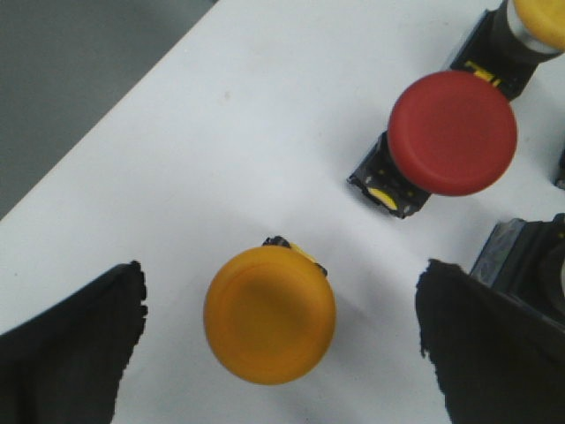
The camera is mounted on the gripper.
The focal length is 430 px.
As the crow flies, point 495,246 to the white table at 265,132 is 115 millimeters.
As the crow flies, point 26,272 to point 546,353 is 203 millimeters.
As the crow flies, point 327,56 to point 329,38 is 9 millimeters.
